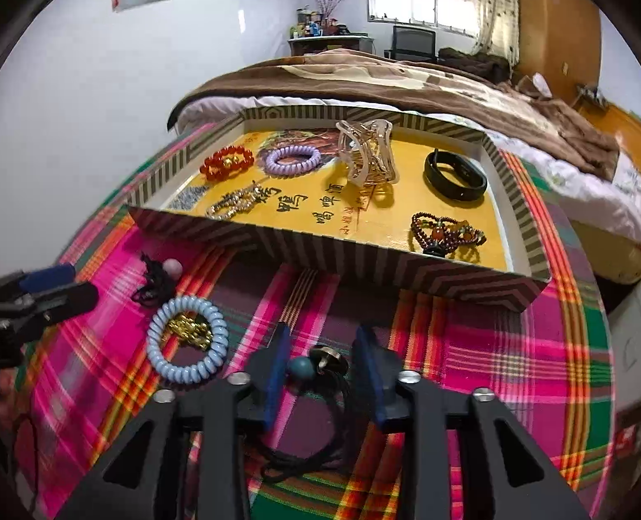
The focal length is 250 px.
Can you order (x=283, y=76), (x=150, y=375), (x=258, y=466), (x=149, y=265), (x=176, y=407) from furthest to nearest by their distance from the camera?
(x=283, y=76) → (x=149, y=265) → (x=150, y=375) → (x=258, y=466) → (x=176, y=407)

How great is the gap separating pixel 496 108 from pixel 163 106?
1654 mm

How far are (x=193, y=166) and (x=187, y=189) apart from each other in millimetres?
40

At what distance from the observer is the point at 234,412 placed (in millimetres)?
60

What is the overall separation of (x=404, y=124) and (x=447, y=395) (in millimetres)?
296

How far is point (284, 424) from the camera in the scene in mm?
100

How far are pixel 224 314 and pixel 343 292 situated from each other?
2.83 inches

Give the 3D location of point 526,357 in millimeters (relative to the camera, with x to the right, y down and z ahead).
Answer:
(123, 57, 105)

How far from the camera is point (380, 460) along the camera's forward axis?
8.5 centimetres

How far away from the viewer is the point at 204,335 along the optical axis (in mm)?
128

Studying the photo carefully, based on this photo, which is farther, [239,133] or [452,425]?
[239,133]

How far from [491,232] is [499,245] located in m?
0.01

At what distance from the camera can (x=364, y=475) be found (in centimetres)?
8.1

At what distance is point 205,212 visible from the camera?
0.20 metres

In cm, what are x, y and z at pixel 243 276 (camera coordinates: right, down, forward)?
(-5.0, 1.1, 15.8)

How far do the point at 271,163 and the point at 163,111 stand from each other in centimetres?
145.5

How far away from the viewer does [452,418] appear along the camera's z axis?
0.06 meters

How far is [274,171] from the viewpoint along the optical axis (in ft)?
0.73

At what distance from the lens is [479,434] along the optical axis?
1.91 inches

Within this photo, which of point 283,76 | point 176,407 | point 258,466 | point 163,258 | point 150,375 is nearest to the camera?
point 176,407

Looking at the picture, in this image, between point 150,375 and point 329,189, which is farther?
point 329,189

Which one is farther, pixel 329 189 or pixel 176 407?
pixel 329 189

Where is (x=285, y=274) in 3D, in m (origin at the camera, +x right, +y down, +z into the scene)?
(-0.021, 0.009, 0.157)
